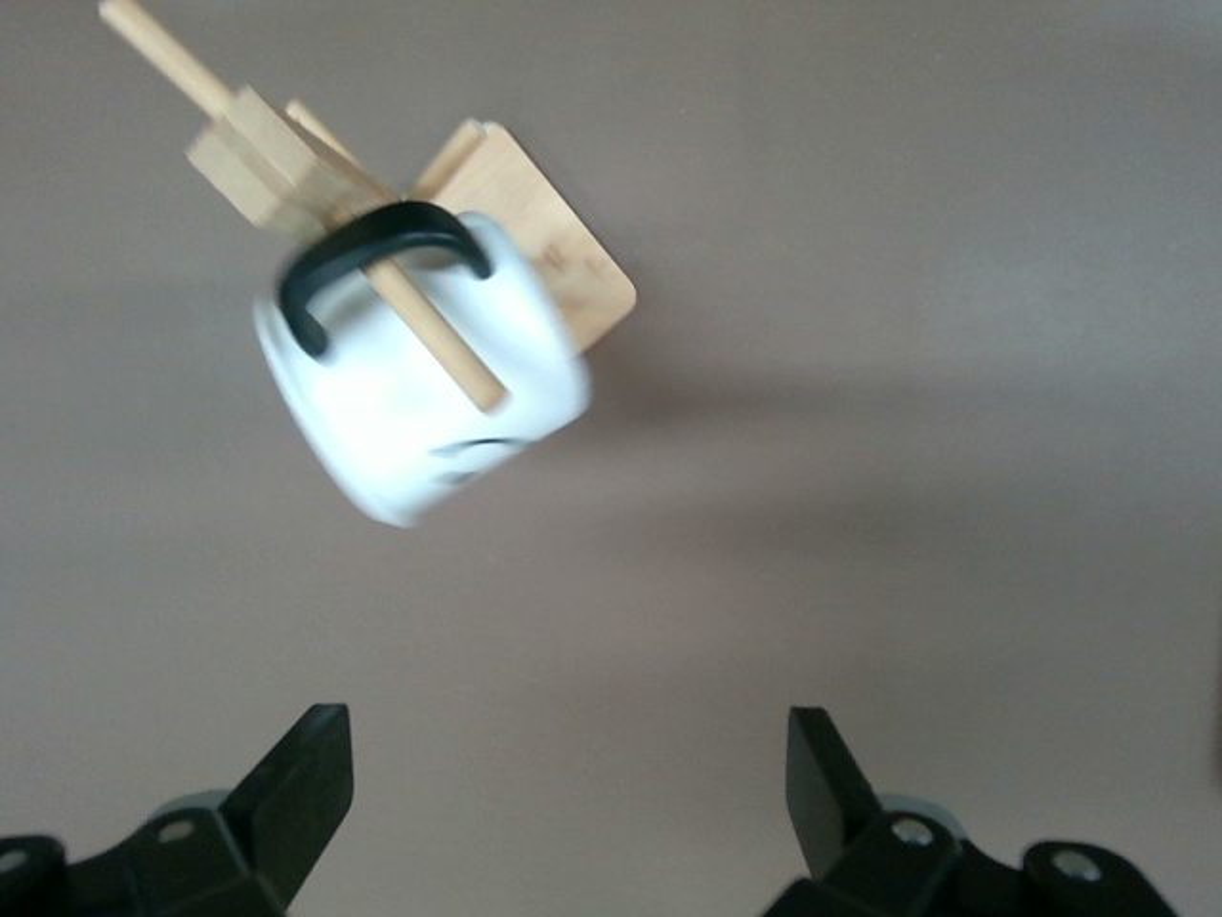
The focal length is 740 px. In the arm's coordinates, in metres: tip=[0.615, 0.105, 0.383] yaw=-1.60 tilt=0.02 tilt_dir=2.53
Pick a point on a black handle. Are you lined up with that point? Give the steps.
Black handle: at (388, 230)
Going straight down, the gripper lands at: (610, 494)
Gap right in the picture ≈ -0.054 m
Gap up in the picture ≈ 0.125 m
Picture right, in the arm's axes = (cos(yaw), sin(yaw)) = (cos(-1.60), sin(-1.60)) = (-0.029, -1.000)
Picture up, in the arm's axes = (-sin(yaw), cos(yaw)) = (1.000, -0.029)
Move = gap right × picture right + gap up × picture up = -0.054 × (-0.029, -1.000) + 0.125 × (1.000, -0.029) = (0.127, 0.050) m
Goal = tip + move = (0.615, 0.105) + (0.127, 0.050) = (0.742, 0.155) m
Length of the move = √(0.127² + 0.050²) = 0.136 m
Lined up (within 0.02 m)? 0.136 ≥ 0.02, so no
